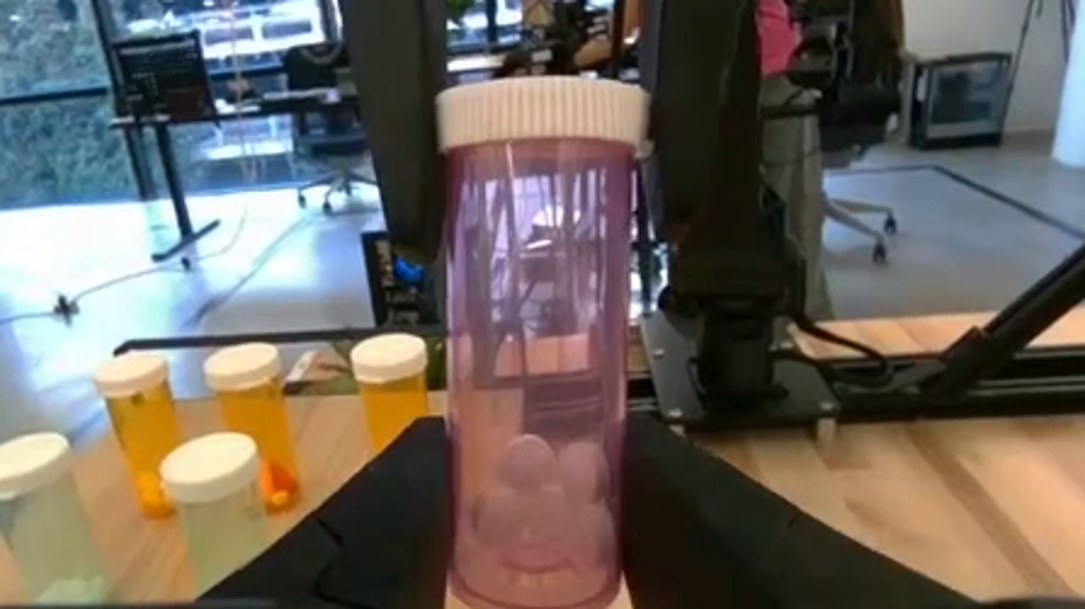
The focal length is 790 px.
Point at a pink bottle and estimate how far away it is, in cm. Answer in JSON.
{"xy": [535, 357], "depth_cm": 8.8}
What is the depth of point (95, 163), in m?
4.683
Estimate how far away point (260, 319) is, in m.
3.221
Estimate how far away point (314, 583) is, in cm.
6.2
